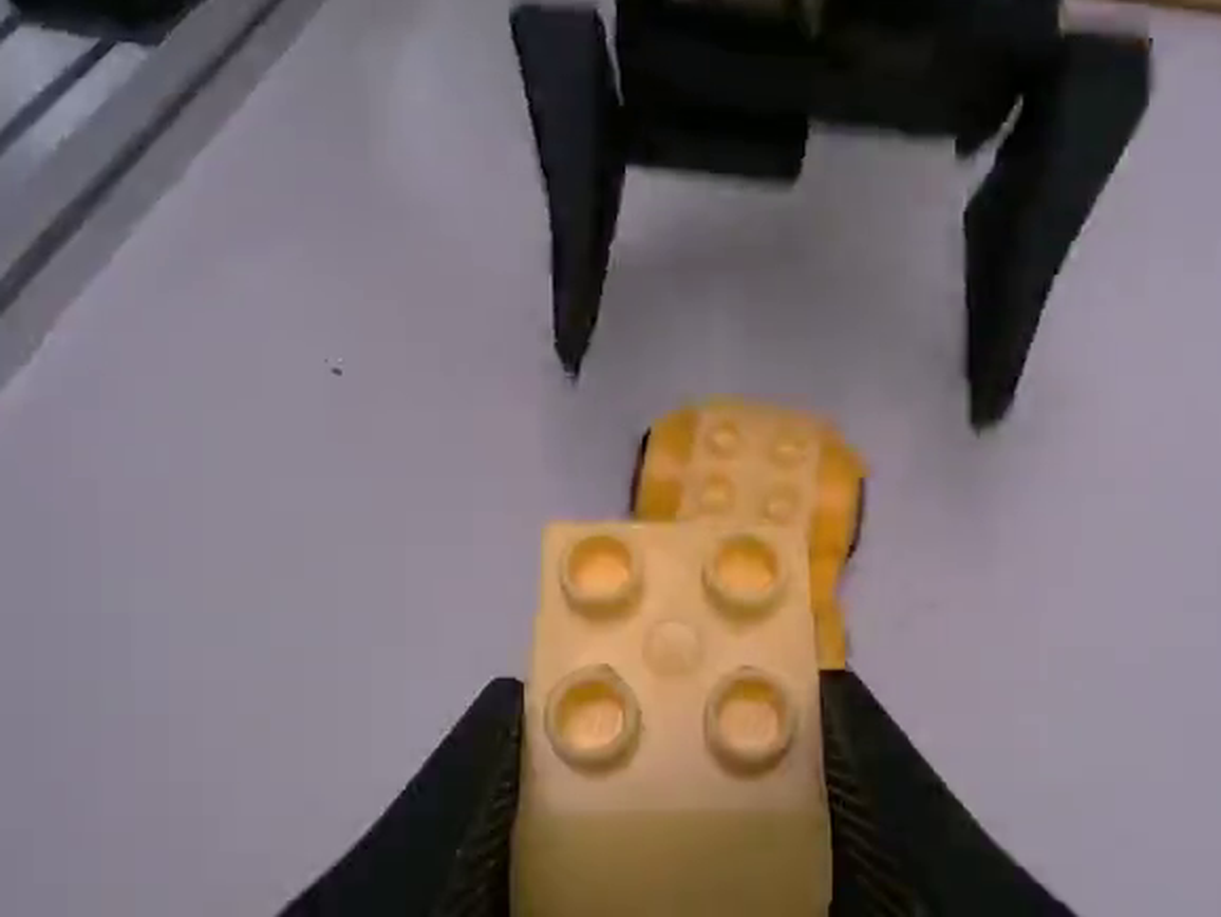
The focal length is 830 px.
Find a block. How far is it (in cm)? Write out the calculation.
Location: (672, 780)
Edges: (527, 719), (820, 719)
Apparent size = 820 - 527 = 293 px
Physical size: about 3.0 cm
Depth = focal length * physical size / apparent size = 830 * 3.0 / 293 = 8.5 cm
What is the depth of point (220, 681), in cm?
21.2
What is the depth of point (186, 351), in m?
0.27
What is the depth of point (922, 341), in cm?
27.7
